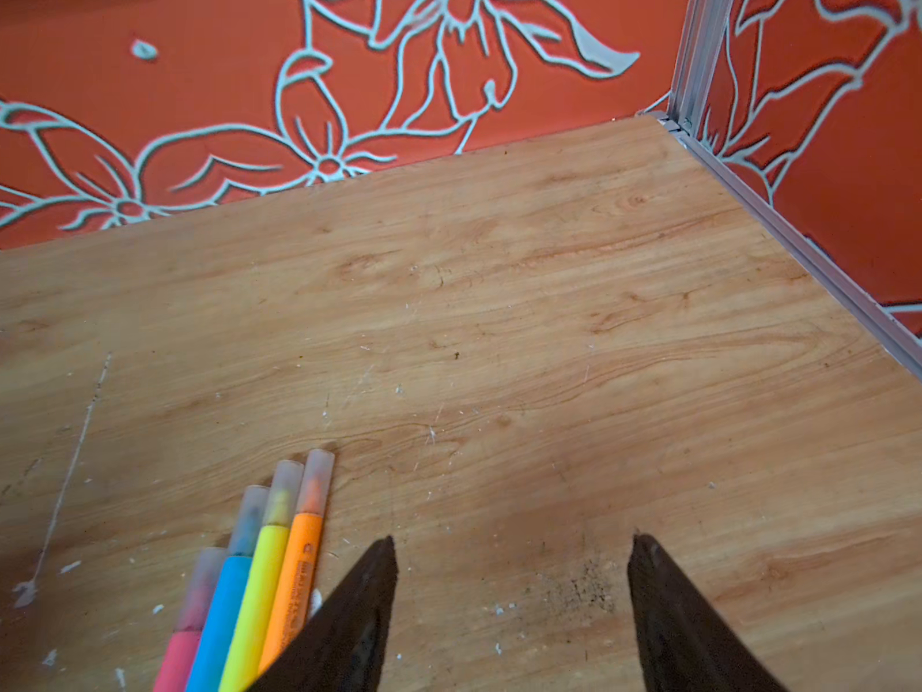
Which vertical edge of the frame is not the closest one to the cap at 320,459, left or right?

Right.

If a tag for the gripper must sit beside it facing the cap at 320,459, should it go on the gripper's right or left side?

Left.

